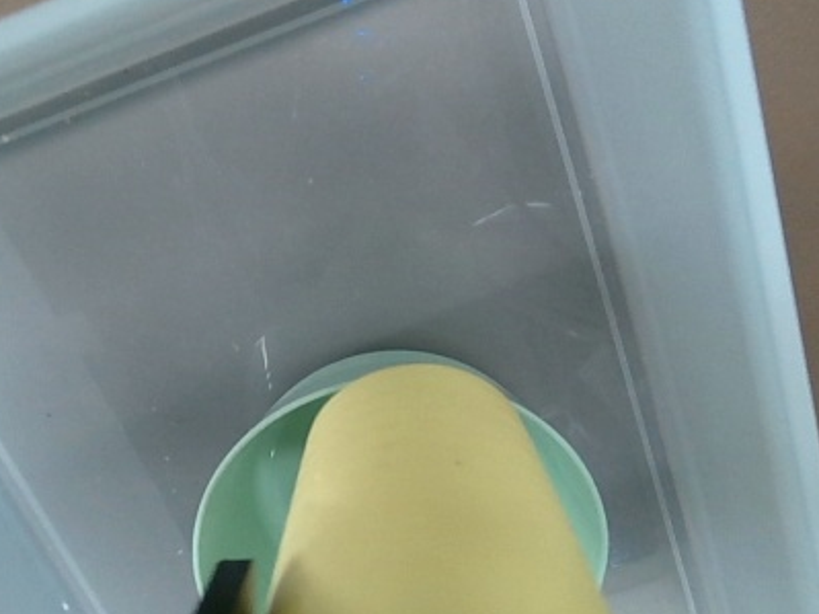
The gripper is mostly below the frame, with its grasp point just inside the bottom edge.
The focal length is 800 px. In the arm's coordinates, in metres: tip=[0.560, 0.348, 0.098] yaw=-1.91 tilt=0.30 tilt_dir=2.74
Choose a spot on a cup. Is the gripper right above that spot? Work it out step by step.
Cup: at (415, 506)
Where the gripper would land: (340, 400)
Offset right in the image ≈ 0.020 m
Offset up in the image ≈ 0.023 m, ignoring height (the point only appears below the landing spot because of the viewpoint)
Image right, in the arm's axes = (cos(yaw), sin(yaw)) = (cos(-1.91), sin(-1.91)) = (-0.333, -0.943)
Image up, in the arm's axes = (-sin(yaw), cos(yaw)) = (0.943, -0.333)
Move = offset right × image right + offset up × image up = 0.020 × (-0.333, -0.943) + 0.023 × (0.943, -0.333) = (0.015, -0.027) m
Target = tip + move = (0.560, 0.348) + (0.015, -0.027) = (0.575, 0.321) m
Length of the move = √(0.015² + (-0.027)²) = 0.031 m
Lined up (within 0.02 m)? 0.031 ≥ 0.02, so no
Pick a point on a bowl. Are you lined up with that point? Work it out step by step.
Bowl: at (237, 493)
Where the gripper would land: (340, 400)
Offset right in the image ≈ -0.034 m
Offset up in the image ≈ -0.030 m
Image right, in the arm's axes = (cos(yaw), sin(yaw)) = (cos(-1.91), sin(-1.91)) = (-0.333, -0.943)
Image up, in the arm's axes = (-sin(yaw), cos(yaw)) = (0.943, -0.333)
Move = offset right × image right + offset up × image up = -0.034 × (-0.333, -0.943) + (-0.030) × (0.943, -0.333) = (-0.017, 0.042) m
Target = tip + move = (0.560, 0.348) + (-0.017, 0.042) = (0.543, 0.390) m
Length of the move = √((-0.017)² + 0.042²) = 0.045 m
Lined up (within 0.02 m)? 0.045 ≥ 0.02, so no
